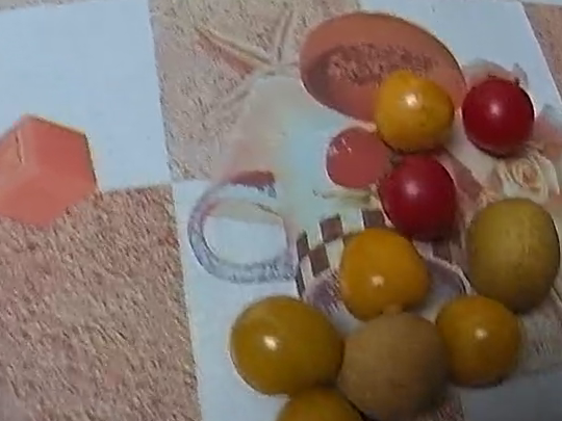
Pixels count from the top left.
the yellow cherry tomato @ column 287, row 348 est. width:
2.5 centimetres
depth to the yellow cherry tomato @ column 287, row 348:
13.4 centimetres
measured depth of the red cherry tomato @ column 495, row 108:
16.1 centimetres
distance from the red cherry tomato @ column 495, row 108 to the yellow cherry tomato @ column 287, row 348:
9.3 centimetres
